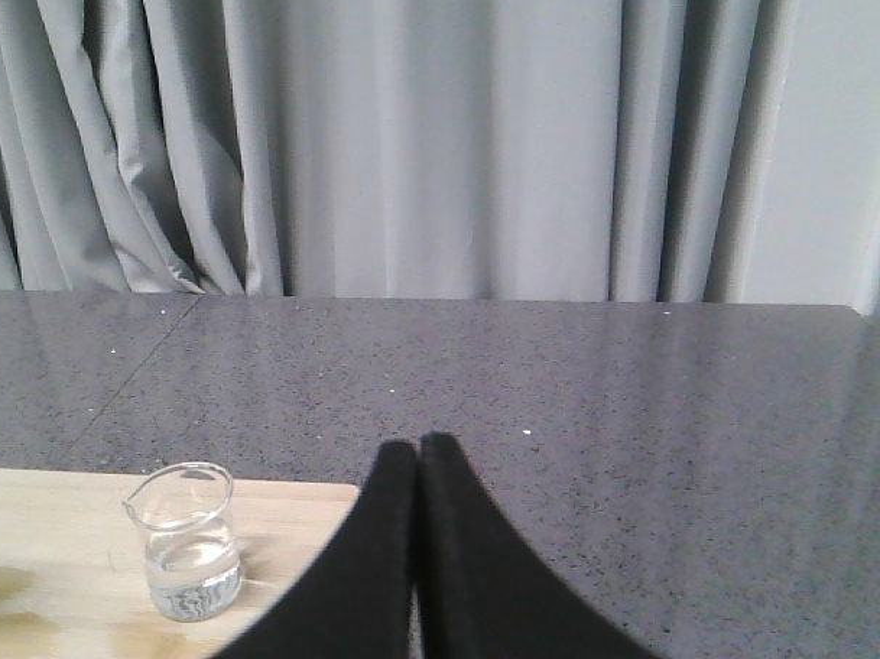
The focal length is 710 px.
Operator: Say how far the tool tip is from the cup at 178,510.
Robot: 28.0 centimeters
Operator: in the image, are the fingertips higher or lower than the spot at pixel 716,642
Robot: higher
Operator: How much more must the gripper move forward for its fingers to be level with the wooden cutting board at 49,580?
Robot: 20.3 centimeters
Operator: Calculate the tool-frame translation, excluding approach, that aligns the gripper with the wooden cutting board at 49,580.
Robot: left by 19.3 centimeters / down by 20.0 centimeters
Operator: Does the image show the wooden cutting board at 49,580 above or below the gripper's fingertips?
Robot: below
